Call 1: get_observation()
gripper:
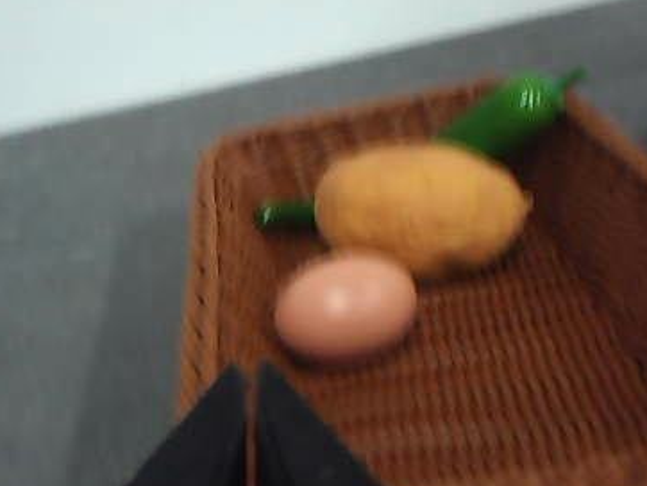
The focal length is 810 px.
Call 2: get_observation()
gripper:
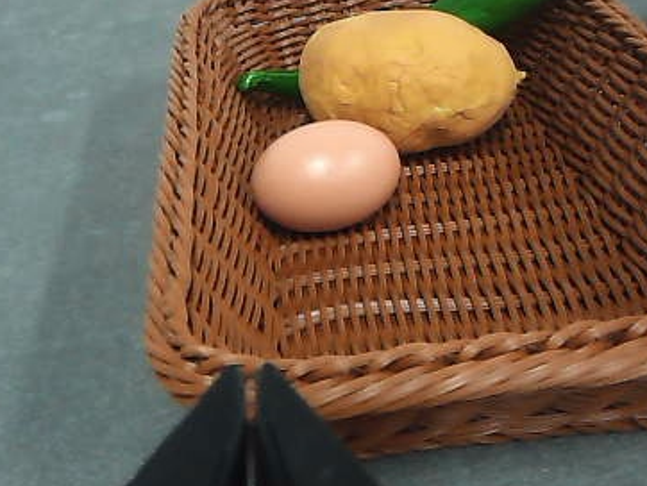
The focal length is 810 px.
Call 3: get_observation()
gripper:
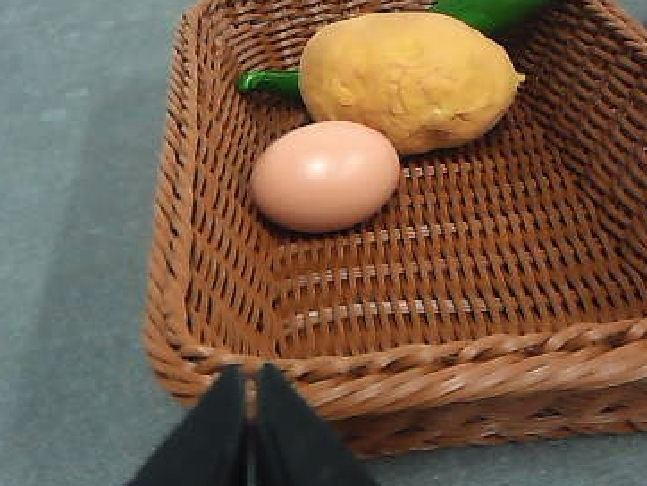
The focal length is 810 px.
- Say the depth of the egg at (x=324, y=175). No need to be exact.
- around 0.31 m
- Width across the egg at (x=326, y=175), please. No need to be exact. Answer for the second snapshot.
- around 0.06 m
